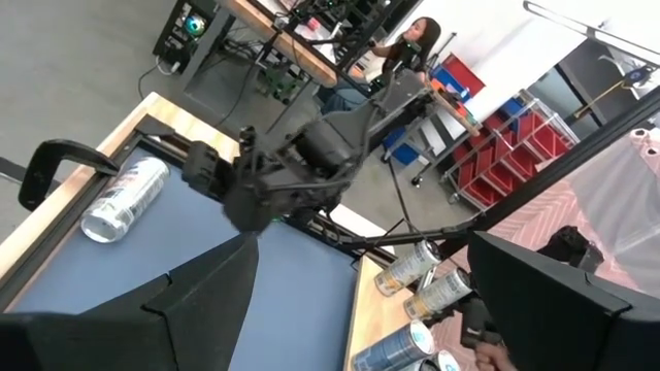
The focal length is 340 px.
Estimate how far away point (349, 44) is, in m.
1.555
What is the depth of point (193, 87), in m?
1.932
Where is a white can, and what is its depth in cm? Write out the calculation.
Pixel: (414, 264)
Endpoints: (399, 259), (414, 279)
Size in pixels = √((414 − 399)² + (279 − 259)²) = 25 px
Physical size ≈ 5.1 cm
Depth = focal length × physical size ÷ size in pixels = 340 × 5.1 ÷ 25 = 69.4 cm
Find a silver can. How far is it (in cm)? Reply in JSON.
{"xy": [118, 207], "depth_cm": 46.3}
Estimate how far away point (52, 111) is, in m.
1.395
